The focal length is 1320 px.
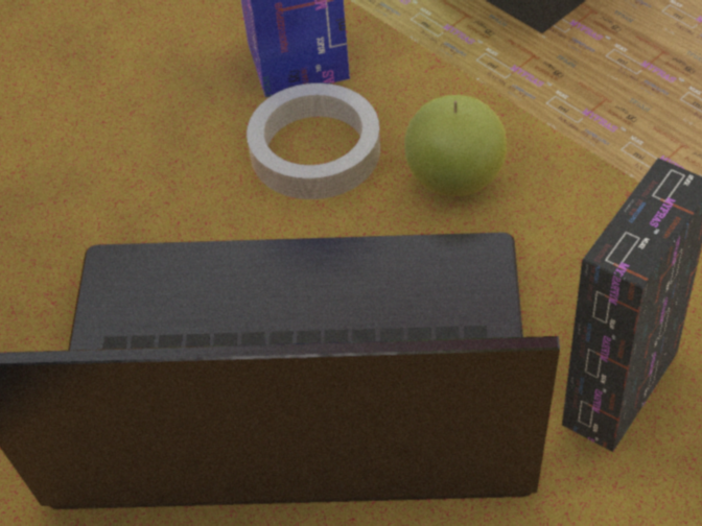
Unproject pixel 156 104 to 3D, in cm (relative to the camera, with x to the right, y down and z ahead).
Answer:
(-15.8, -12.8, 107.6)

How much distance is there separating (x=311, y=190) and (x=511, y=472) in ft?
0.973

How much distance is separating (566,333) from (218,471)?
0.877ft

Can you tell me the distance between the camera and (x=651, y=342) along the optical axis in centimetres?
79.9

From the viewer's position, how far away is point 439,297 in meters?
0.921

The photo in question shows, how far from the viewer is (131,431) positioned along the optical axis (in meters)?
0.744

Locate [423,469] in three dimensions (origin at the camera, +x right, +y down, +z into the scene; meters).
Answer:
(0.044, 0.124, 0.791)

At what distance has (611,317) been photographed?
749 mm

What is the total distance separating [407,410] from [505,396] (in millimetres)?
55

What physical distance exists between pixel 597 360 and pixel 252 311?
0.841 feet

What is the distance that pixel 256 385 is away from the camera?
2.282 feet

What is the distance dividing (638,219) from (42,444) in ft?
1.188

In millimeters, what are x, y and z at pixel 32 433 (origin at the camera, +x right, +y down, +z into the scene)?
(-178, 96, 746)

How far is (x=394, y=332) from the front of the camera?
903 millimetres

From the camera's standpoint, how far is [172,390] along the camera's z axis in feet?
2.298

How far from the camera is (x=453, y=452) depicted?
77.0cm

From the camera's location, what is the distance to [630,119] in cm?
222.1
